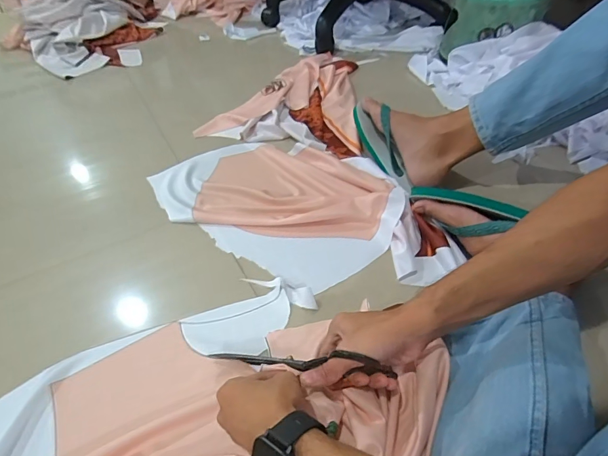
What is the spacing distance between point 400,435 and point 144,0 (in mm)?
1818

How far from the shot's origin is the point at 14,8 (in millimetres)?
1456

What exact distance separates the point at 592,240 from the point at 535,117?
308 millimetres

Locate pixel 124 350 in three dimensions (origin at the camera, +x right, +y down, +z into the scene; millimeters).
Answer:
(-231, 158, 538)

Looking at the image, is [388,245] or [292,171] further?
[292,171]

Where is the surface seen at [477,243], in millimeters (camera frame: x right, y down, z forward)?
(245, 21, 557)

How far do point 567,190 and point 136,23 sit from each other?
152.2cm

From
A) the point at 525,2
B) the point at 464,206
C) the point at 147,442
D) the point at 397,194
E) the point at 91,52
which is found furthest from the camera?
the point at 91,52

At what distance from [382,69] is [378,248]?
70.1 centimetres

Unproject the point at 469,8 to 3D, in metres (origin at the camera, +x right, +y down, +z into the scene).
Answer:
(0.411, -0.542, 1.004)

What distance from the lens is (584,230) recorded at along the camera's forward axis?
1.172 feet

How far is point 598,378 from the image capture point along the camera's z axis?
44.7cm

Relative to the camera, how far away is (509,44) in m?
0.99

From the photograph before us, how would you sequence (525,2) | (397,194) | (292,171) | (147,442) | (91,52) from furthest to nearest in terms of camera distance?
(91,52), (525,2), (292,171), (397,194), (147,442)

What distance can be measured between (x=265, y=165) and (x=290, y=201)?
132mm

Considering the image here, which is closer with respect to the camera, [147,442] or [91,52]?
[147,442]

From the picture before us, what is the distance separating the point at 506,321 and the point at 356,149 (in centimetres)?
47.3

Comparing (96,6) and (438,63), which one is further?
(96,6)

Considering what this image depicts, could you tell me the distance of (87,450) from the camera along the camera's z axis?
0.44 metres

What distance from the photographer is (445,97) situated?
99.1 cm

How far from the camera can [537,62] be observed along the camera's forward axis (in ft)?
1.94

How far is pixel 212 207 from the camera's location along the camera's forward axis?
72.9cm

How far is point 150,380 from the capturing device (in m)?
0.50
